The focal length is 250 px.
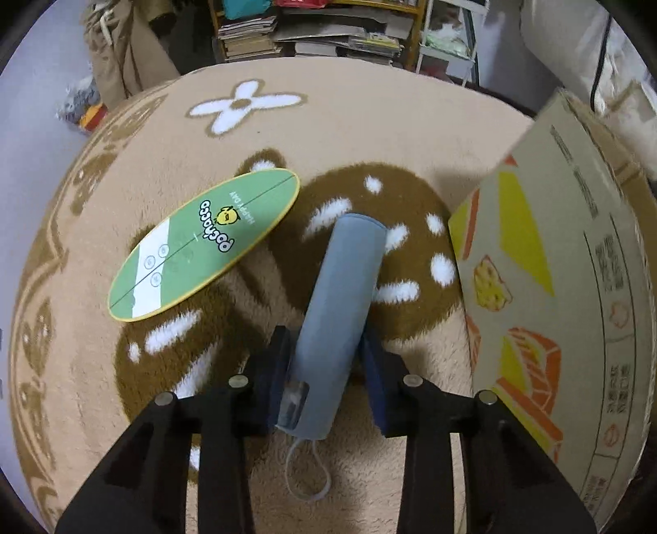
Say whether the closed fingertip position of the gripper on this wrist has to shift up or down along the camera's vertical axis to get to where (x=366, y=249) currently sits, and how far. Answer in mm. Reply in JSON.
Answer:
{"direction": "up", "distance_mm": 43}

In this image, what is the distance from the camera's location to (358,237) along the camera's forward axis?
11.7 centimetres

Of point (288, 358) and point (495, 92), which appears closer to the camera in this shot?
point (288, 358)

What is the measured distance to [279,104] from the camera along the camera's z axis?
18.8cm

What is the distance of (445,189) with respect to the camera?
0.517ft

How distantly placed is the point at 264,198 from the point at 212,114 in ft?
0.435

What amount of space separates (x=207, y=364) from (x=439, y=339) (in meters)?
0.128

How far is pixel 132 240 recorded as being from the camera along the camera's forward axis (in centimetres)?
14.1

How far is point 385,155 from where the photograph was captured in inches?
6.50

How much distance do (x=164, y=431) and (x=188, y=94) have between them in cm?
32.3

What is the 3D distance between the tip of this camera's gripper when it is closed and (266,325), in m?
0.031

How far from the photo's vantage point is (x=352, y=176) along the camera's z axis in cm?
15.7

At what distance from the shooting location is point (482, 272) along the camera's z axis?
0.366 ft

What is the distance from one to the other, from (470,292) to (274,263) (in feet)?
0.365

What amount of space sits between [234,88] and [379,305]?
0.257m

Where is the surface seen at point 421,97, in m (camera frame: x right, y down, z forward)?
(0.099, -0.175, 0.203)

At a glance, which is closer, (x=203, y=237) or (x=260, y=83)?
(x=203, y=237)

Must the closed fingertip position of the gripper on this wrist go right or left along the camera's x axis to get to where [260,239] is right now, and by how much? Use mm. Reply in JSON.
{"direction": "left", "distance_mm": 35}

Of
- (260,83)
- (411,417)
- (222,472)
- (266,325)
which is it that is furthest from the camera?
(260,83)

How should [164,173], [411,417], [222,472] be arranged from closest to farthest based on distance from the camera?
[222,472]
[411,417]
[164,173]

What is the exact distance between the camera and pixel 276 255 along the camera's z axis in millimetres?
142

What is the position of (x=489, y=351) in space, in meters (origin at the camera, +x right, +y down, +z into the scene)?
(0.083, 0.042, 0.104)

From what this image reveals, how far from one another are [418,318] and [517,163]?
0.094 m

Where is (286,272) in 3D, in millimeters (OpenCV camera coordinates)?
(-21, 2, 139)

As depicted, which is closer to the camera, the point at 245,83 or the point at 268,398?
the point at 268,398

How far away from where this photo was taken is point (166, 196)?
153 mm

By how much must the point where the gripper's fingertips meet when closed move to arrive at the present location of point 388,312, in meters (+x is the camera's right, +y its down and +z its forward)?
(0.035, -0.011, 0.002)
